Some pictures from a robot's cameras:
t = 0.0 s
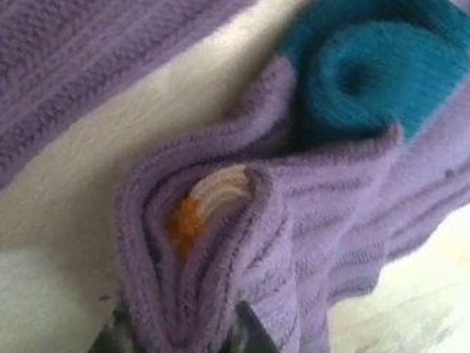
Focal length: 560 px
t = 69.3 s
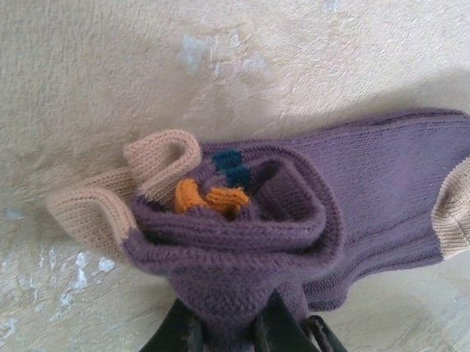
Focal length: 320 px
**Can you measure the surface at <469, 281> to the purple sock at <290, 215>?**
9.6 inches.

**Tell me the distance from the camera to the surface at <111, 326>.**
4.5 inches.

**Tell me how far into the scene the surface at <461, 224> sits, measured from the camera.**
6.5 inches.

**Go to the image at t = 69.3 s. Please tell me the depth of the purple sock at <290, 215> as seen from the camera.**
3.5 inches.

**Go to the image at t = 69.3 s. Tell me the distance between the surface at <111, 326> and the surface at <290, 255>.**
3.1 inches.

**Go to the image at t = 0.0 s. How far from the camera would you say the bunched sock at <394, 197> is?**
6.2 inches.

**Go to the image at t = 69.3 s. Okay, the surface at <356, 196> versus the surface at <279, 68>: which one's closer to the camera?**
The surface at <279, 68>.

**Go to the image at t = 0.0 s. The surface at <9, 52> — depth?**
2.5 inches.

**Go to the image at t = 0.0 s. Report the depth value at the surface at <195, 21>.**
3.0 inches.

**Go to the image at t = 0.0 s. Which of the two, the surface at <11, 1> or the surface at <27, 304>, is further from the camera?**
The surface at <27, 304>.

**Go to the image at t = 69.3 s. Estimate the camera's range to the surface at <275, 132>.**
4.2 inches.

